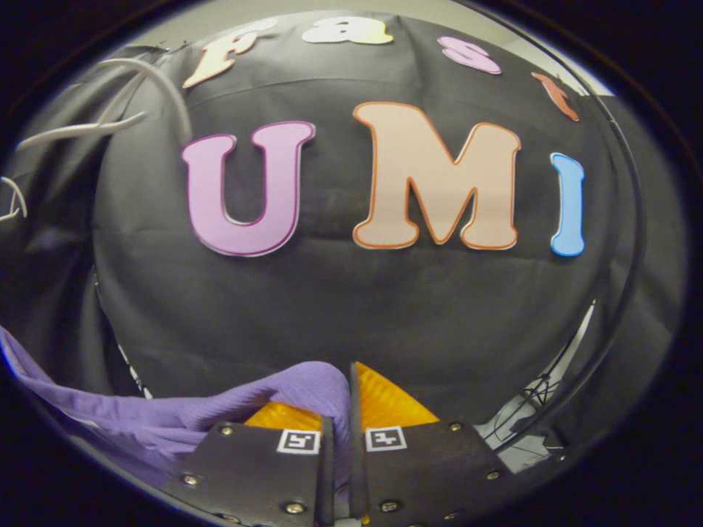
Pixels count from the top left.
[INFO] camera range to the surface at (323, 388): 99 mm
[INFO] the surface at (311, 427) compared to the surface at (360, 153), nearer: The surface at (311, 427)
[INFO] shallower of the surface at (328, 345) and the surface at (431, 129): The surface at (431, 129)
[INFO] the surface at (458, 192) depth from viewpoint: 370 mm
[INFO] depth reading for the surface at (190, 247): 385 mm
